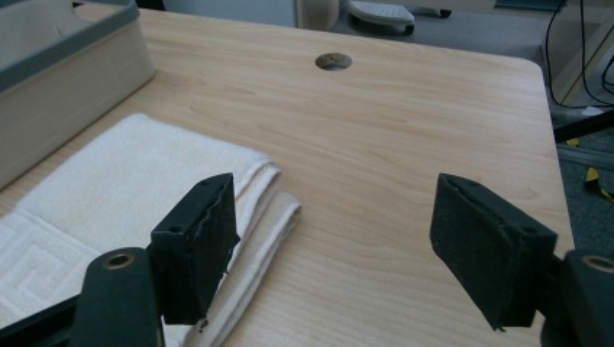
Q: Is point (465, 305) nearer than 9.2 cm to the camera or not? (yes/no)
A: no
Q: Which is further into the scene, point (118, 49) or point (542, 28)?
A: point (542, 28)
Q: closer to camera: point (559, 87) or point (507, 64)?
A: point (507, 64)
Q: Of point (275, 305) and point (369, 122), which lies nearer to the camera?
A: point (275, 305)
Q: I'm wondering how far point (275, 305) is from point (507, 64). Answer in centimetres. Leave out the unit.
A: 40.1
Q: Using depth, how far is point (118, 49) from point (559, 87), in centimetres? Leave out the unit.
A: 163.5
